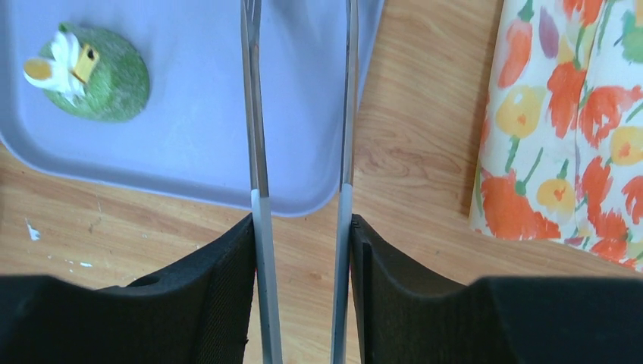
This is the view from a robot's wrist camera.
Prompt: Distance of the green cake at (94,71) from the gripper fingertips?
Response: 0.141m

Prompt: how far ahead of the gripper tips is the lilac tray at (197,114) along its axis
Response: 0.089m

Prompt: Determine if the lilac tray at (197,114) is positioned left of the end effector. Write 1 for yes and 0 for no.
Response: 1

